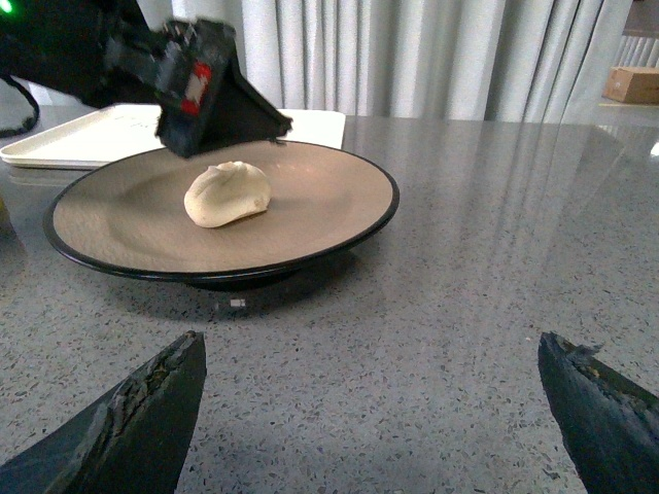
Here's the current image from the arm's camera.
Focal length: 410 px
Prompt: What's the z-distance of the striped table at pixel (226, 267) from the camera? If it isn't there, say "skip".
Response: skip

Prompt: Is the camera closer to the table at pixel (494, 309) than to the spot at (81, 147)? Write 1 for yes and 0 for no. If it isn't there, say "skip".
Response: 1

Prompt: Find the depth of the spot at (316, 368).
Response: ~20.4 cm

